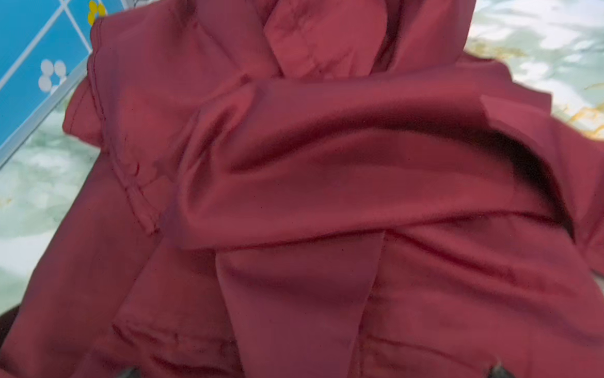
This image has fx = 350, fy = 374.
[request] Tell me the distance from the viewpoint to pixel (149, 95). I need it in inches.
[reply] That's 7 inches.
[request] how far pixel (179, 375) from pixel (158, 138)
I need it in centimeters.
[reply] roughly 10 centimeters
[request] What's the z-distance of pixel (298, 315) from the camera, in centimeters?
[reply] Approximately 13 centimeters.
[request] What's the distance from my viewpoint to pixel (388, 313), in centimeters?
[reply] 13 centimeters.
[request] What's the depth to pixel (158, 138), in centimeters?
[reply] 18 centimeters, roughly.
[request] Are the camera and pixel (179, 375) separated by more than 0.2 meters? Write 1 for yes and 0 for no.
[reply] 0
